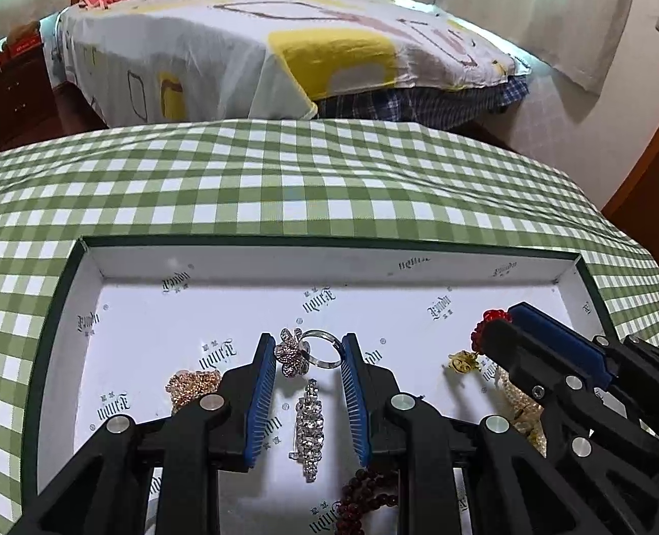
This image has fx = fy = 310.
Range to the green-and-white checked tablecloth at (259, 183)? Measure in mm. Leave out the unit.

204

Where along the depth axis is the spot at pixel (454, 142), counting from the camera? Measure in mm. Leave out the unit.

339

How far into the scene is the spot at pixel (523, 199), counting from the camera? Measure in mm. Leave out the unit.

312

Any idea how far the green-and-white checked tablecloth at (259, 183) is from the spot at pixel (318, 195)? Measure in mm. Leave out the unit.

42

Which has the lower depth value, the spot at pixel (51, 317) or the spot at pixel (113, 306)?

spot at pixel (51, 317)

